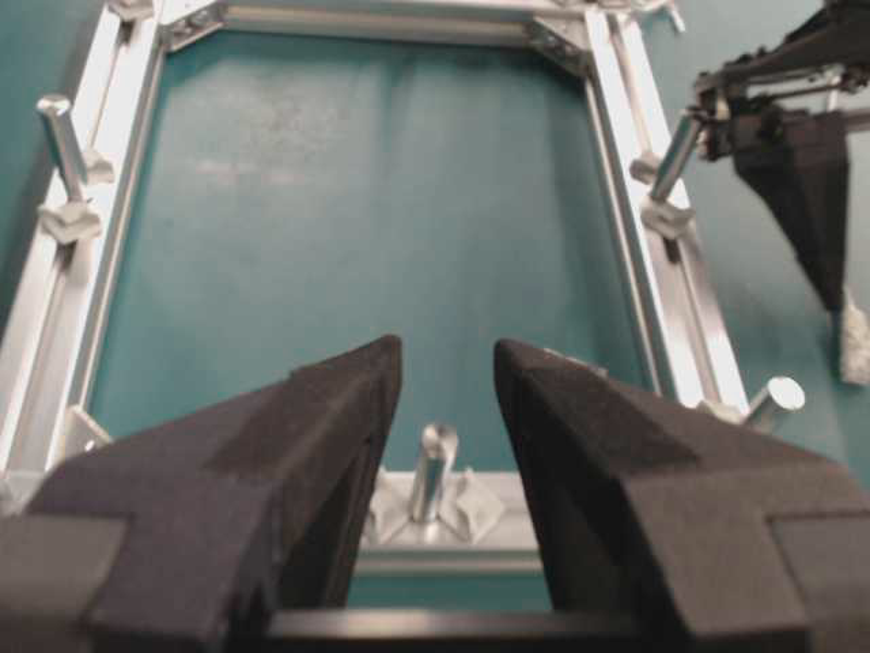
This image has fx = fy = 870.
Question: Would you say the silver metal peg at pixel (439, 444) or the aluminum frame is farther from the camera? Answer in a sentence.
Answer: The farther one is the aluminum frame.

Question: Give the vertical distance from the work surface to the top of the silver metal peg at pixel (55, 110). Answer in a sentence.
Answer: It reaches 3.1 inches.

